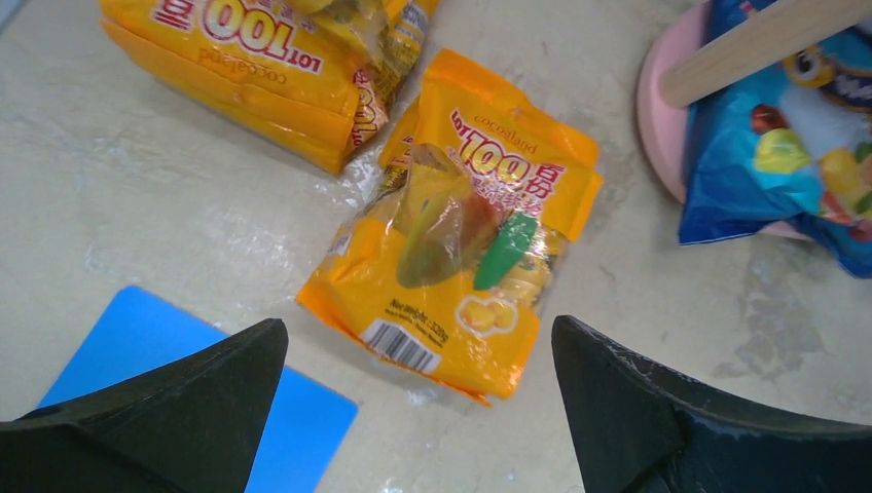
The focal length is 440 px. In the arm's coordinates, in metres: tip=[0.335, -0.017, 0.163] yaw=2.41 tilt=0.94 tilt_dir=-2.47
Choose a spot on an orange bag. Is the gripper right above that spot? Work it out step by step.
Orange bag: pixel (431, 279)
Where the gripper would land: (389, 313)
Gap right in the image: about 0.022 m
Gap up in the image: about 0.018 m
Image right, in the arm's axes = (cos(yaw), sin(yaw)) = (cos(2.41), sin(2.41)) = (-0.744, 0.668)
Image up, in the arm's axes = (-sin(yaw), cos(yaw)) = (-0.668, -0.744)
Move = gap right * image right + gap up * image up = 0.022 * (-0.744, 0.668) + 0.018 * (-0.668, -0.744) = (-0.028, 0.001) m
Goal = tip + move = (0.335, -0.017) + (-0.028, 0.001) = (0.307, -0.016) m
Distance to move = sqrt((-0.028)^2 + 0.001^2) = 0.028 m
Lined up (within 0.02 m)? 0.028 >= 0.02, so no
